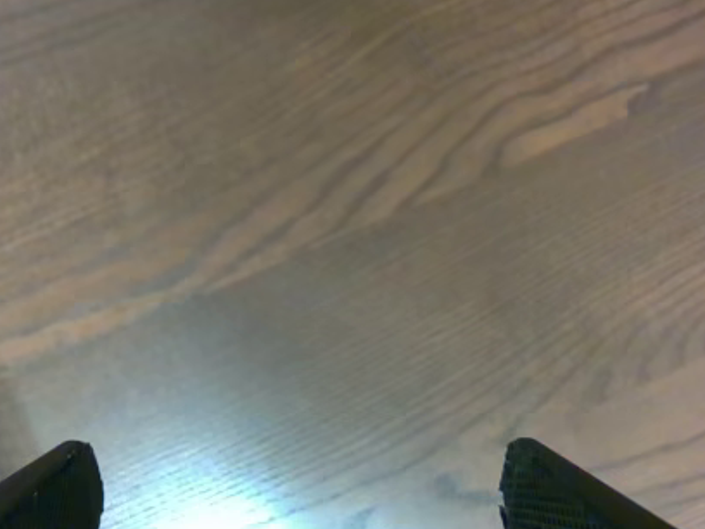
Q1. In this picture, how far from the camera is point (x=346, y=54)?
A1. It's about 0.392 m away.

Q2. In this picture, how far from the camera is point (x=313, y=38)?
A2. It's about 0.388 m away.

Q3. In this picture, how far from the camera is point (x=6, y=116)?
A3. It's about 0.354 m away.

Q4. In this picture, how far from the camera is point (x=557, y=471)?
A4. It's about 0.081 m away.

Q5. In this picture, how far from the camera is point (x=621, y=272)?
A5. It's about 0.418 m away.

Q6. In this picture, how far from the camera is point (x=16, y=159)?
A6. It's about 0.354 m away.

